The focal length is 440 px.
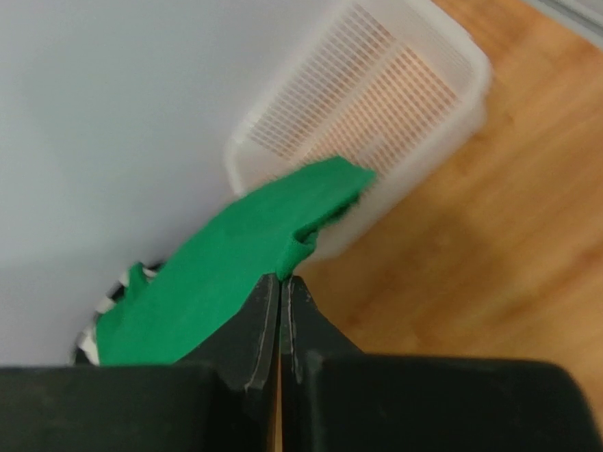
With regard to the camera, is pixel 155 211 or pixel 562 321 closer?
pixel 562 321

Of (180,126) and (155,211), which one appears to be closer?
(180,126)

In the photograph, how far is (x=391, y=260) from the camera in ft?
1.936

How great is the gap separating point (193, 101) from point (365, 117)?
9.94 inches

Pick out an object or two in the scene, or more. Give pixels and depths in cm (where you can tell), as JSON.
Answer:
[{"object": "t-shirt", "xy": [227, 263]}, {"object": "basket", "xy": [361, 100], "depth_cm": 67.7}]

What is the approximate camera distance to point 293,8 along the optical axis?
0.595 meters

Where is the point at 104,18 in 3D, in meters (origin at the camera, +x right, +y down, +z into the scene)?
(-0.226, -0.239, 0.494)

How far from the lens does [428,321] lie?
0.538m

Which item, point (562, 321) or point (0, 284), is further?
point (0, 284)

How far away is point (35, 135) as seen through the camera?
545 millimetres

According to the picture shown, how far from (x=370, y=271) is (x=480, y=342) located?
0.169 meters

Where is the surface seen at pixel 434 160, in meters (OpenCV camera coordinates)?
(0.156, -0.078, 0.532)

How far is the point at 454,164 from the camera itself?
0.558 metres

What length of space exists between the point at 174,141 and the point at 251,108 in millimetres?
128

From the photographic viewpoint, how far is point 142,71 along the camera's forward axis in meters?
0.557

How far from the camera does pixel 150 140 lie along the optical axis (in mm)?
631

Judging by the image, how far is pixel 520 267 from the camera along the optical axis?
479mm

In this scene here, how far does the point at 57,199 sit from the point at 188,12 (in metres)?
0.323
